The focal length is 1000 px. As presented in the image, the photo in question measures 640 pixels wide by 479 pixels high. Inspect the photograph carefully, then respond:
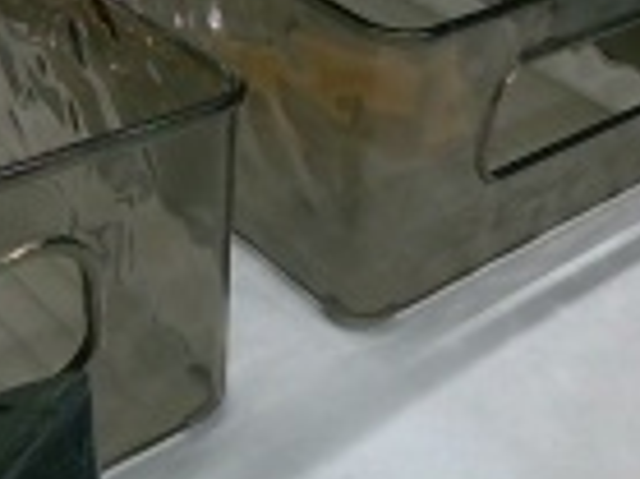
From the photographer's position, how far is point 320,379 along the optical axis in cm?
22.9

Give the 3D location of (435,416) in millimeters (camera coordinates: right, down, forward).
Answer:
(26, 40, 221)

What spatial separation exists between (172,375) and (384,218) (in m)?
0.059

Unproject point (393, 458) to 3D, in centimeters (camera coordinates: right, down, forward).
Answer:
(1.6, 4.7, 21.1)

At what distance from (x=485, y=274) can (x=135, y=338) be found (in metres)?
0.111

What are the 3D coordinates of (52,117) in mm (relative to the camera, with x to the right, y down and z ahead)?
(-61, -27, 239)

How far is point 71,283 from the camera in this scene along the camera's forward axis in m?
0.170

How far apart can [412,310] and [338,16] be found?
8.1cm

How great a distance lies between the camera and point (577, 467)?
0.696ft

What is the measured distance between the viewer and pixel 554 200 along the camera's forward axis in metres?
0.271

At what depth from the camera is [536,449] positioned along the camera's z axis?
0.707ft

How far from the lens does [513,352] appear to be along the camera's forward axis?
9.52 inches

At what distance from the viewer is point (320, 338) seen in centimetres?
24.1

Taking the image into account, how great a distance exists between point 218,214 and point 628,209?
15.7 cm

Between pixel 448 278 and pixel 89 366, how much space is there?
105 millimetres

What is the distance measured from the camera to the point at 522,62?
0.739 feet

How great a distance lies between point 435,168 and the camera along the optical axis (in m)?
0.225

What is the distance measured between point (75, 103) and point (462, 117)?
3.32 inches
